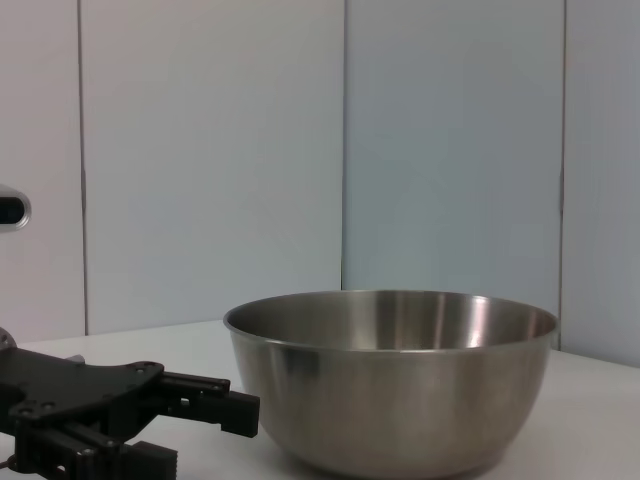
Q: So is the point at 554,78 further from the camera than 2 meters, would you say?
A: nope
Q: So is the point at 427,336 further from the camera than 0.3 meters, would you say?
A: yep
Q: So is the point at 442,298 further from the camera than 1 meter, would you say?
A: nope
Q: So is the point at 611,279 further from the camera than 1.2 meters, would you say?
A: nope
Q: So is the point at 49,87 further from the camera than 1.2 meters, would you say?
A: nope
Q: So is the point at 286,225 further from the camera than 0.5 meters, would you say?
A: yep
